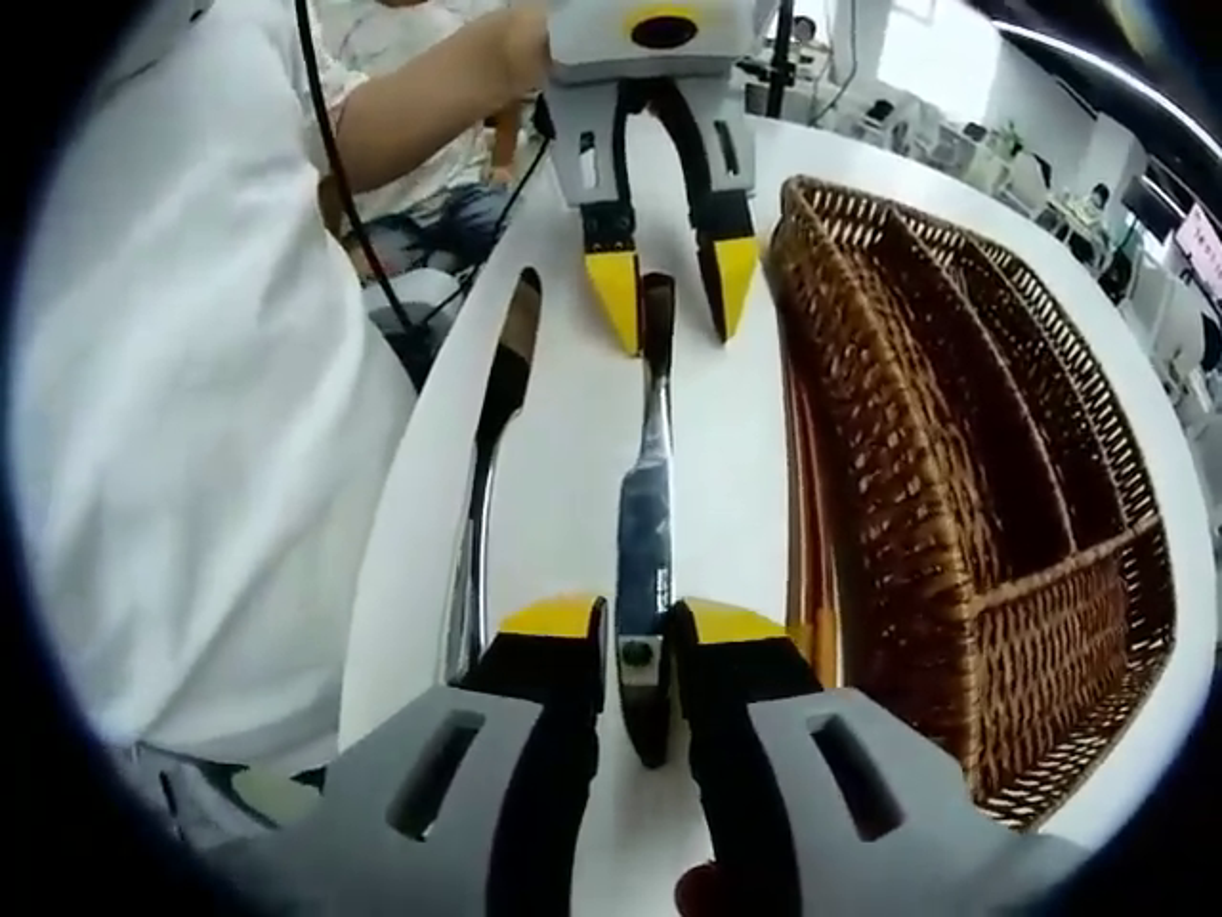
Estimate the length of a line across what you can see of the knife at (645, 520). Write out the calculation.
Physical size: about 1.8 cm
Endpoints: (620, 519), (670, 521)
Apparent size = sqrt((670 - 620)^2 + (521 - 519)^2) = 50 px
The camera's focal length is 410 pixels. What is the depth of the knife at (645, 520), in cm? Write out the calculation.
Depth = focal length * physical size / apparent size = 410 * 1.8 / 50 = 14.8 cm
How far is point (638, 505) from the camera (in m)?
0.149
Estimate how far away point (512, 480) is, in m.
0.151
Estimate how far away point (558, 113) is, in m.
0.131
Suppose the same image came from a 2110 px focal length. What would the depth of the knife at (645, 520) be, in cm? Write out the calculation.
Depth = focal length * physical size / apparent size = 2110 * 1.8 / 50 = 76.0 cm
